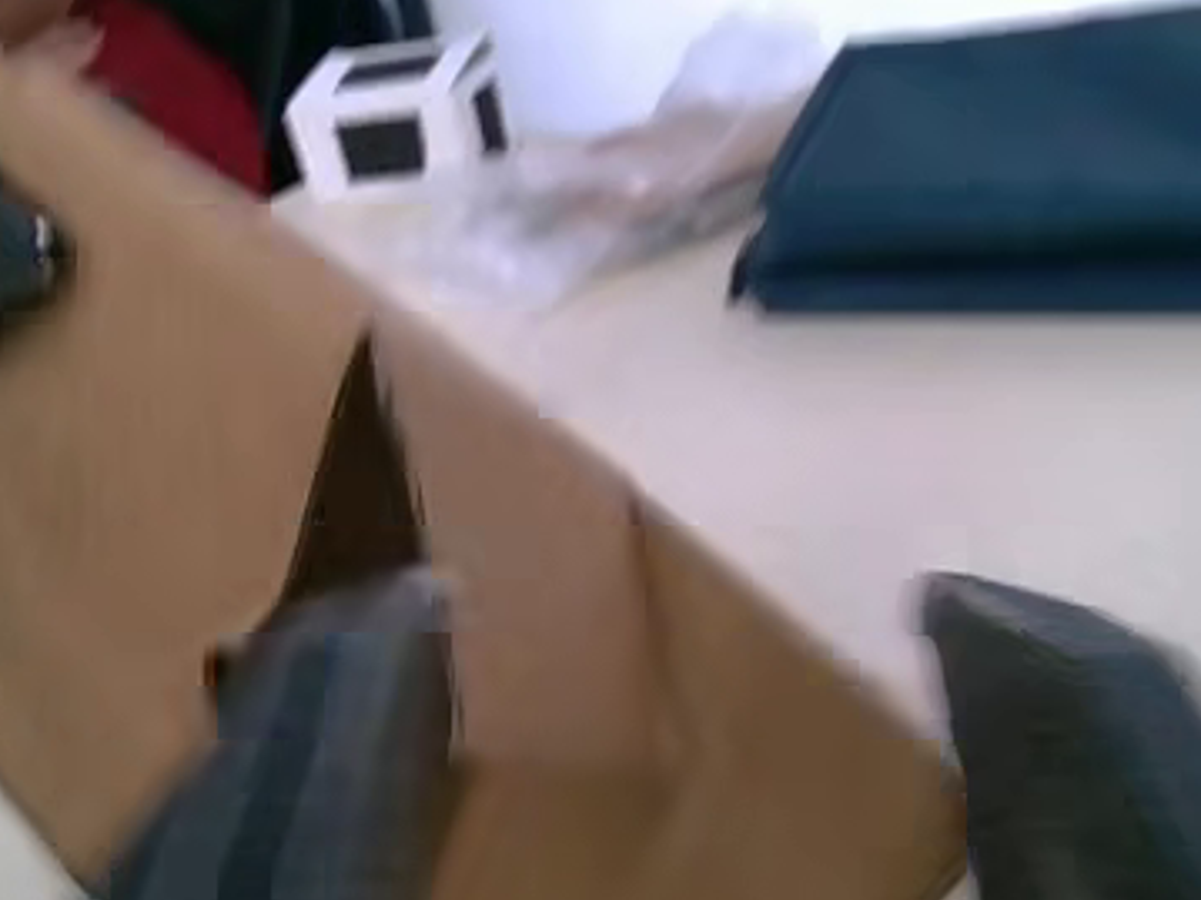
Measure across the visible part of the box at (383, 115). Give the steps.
Physical span ≈ 13.6 cm
Edge pixels: (288, 132), (499, 95)
Apparent span = √((499 - 288)² + (132 - 95)²) = 214 px
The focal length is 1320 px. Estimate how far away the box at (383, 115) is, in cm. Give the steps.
Depth = focal length × physical span / apparent span = 1320 × 13.6 / 214 = 83.9 cm
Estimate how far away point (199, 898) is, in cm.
6.5
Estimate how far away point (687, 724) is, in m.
0.116
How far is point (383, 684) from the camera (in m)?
0.078
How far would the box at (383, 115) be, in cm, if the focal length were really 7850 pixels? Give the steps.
Depth = focal length × physical span / apparent span = 7850 × 13.6 / 214 = 498.9 cm
